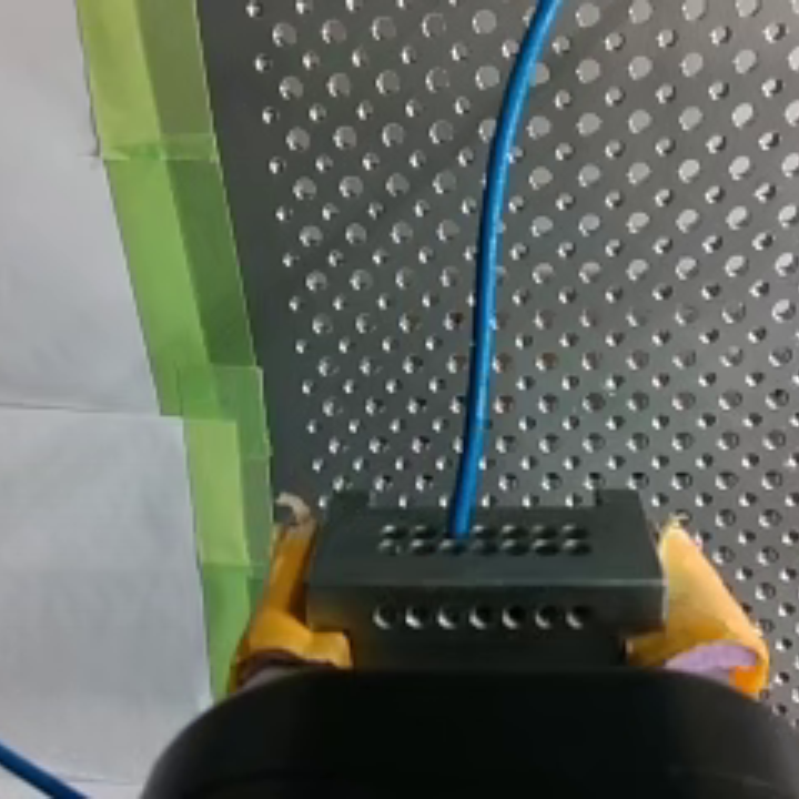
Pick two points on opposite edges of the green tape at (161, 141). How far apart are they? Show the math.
Real span ≈ 4.9 cm
Opposite edges: (147, 345), (249, 327)
Apparent span = sqrt((249 - 147)^2 + (345 - 327)^2) = 104 px
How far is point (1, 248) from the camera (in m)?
0.452
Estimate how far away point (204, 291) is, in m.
0.449
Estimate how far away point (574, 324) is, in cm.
43.8
